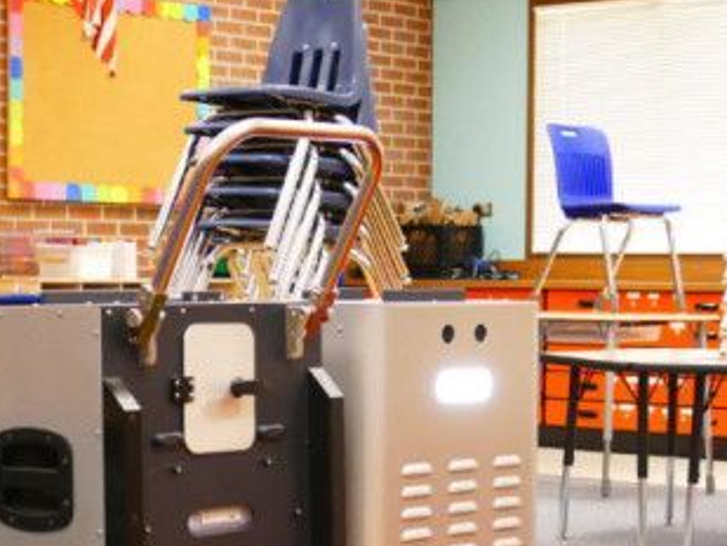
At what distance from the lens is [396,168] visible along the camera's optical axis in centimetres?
1040

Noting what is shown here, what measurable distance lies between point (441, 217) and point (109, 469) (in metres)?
7.31

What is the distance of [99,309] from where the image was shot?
281 centimetres

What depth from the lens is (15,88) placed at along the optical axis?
8.49 m

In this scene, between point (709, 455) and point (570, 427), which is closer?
point (570, 427)

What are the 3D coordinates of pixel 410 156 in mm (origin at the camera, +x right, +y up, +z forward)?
(248, 617, 10549)

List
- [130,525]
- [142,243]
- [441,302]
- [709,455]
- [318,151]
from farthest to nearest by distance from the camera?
[142,243] > [709,455] > [318,151] > [441,302] > [130,525]

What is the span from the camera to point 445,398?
333 centimetres

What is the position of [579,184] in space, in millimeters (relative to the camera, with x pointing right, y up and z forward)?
(858, 350, 7939)

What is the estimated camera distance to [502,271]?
401 inches

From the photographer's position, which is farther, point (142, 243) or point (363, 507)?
point (142, 243)

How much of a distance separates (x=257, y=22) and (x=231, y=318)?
6803 millimetres

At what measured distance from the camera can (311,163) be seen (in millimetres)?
4577

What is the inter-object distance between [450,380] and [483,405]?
92 millimetres

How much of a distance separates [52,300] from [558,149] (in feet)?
15.2

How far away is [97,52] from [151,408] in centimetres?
537

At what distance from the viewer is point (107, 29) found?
26.5 feet

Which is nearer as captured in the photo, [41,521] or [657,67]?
[41,521]

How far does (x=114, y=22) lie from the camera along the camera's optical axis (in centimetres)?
809

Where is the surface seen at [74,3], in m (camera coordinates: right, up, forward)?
(-1.19, 1.11, 8.14)

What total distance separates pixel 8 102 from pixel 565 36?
125 inches

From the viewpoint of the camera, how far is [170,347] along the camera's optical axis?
291 centimetres

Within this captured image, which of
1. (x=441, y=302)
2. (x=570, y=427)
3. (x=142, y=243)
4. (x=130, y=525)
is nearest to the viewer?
(x=130, y=525)
